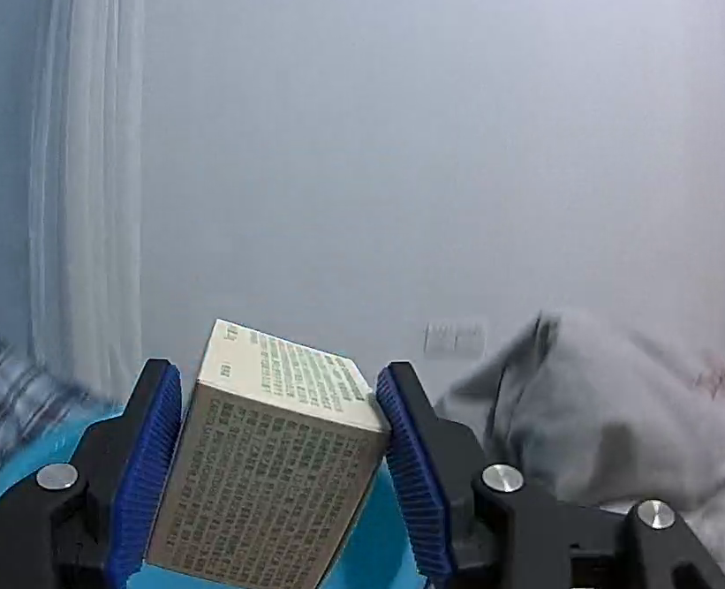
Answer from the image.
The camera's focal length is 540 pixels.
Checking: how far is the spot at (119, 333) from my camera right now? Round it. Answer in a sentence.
I'd estimate 3 feet.

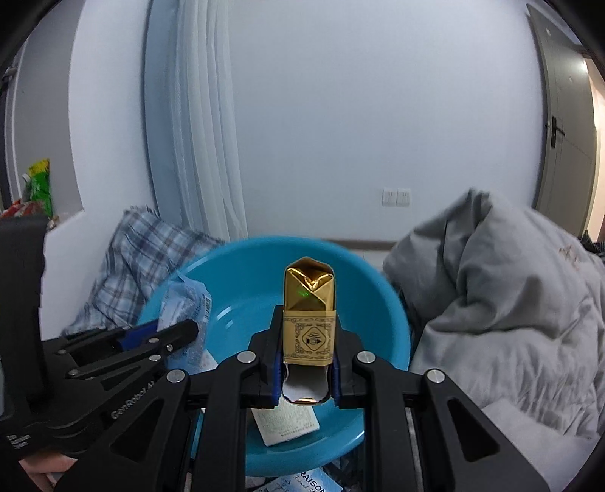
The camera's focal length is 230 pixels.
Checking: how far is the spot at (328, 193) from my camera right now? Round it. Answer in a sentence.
I'd estimate 4 feet.

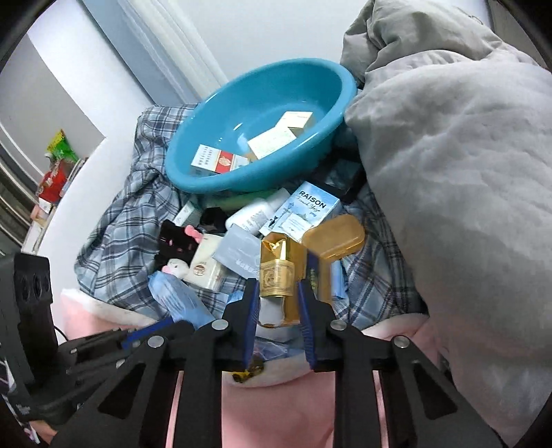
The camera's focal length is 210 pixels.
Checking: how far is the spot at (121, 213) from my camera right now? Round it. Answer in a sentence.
I'd estimate 1 foot.

